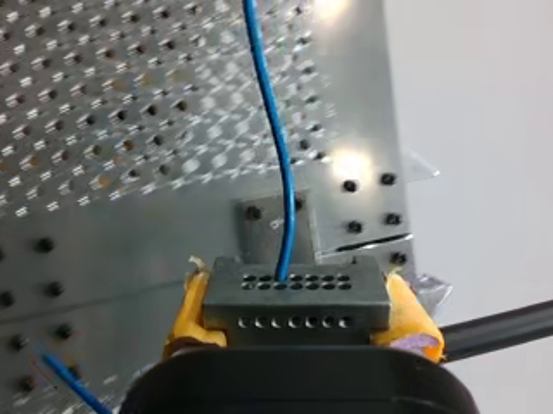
what depth is the spot at <33, 280> at
No need to be exact.
348mm
Tell me the distance from the viewpoint to the spot at <438, 194>. No need to be exact.
412mm
Let me check the distance from the spot at <19, 54> to the spot at <33, 280>. No need to be exact.
146mm
What's the z-distance of the spot at <305, 107> from the camera? No need to be exact.
367mm
